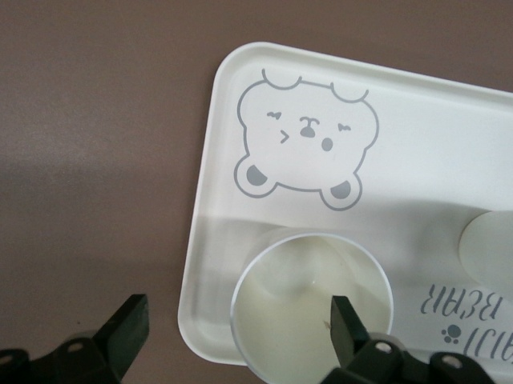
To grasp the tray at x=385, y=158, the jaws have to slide right.
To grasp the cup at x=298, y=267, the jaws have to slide right.
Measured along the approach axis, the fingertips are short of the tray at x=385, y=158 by 72 mm.
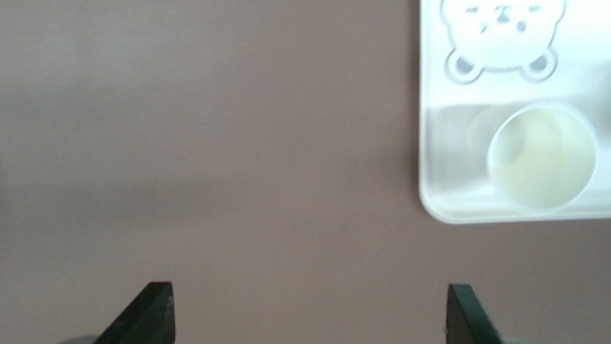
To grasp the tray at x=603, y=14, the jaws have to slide right.
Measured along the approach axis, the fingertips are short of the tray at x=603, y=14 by 229 mm.
